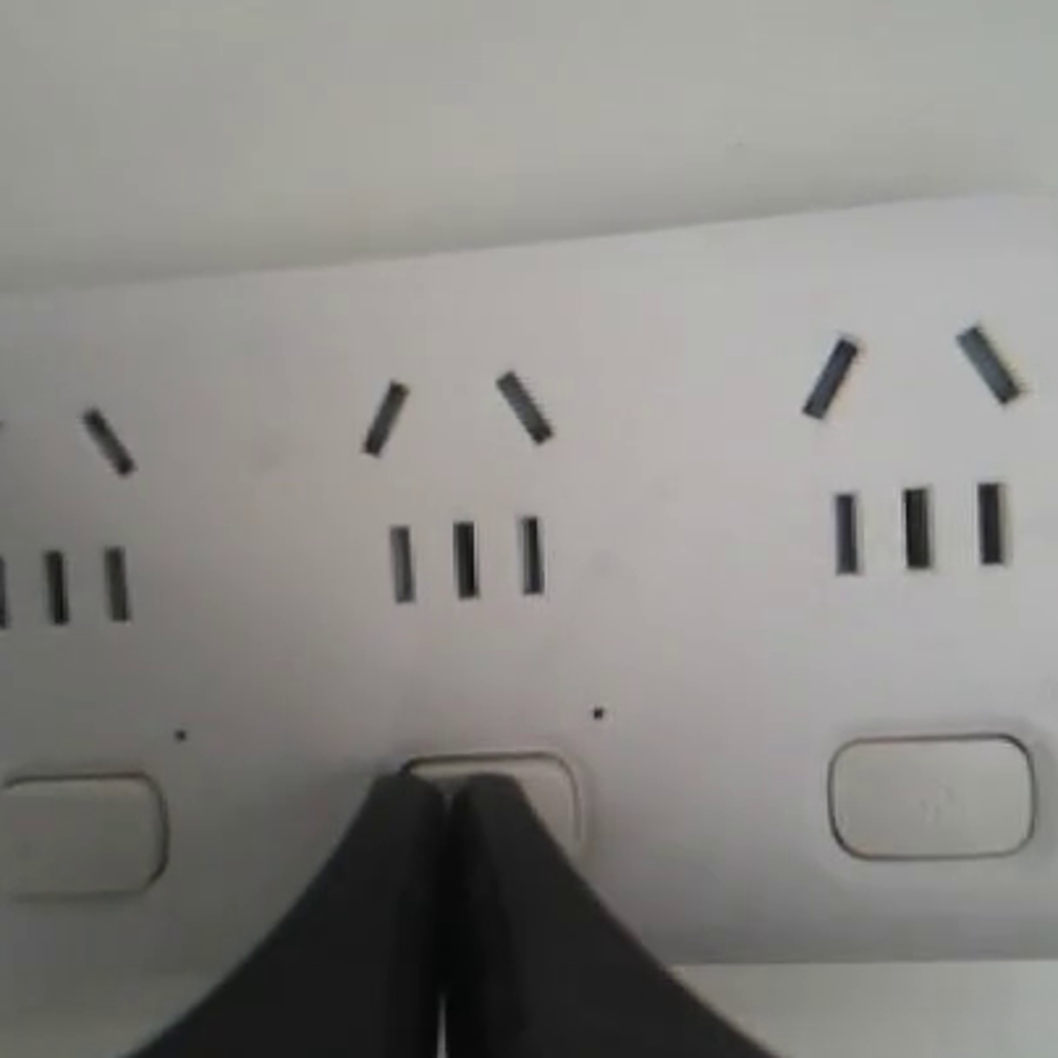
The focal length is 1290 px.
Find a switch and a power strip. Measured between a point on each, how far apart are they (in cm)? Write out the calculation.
Switch: at (907, 797), depth ≈ 12.0 cm
Power strip: at (831, 535), depth ≈ 11.9 cm
Difference across the image ≈ 2.5 cm
Depth difference = 12.0 - 11.9 = 0.1 cm
Straight-line distance = √(difference across the image² + depth difference²) = √(2.5² + 0.1²) = 2.5 cm
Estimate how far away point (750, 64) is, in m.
0.141
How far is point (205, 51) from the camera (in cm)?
14.8
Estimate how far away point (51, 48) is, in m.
0.150
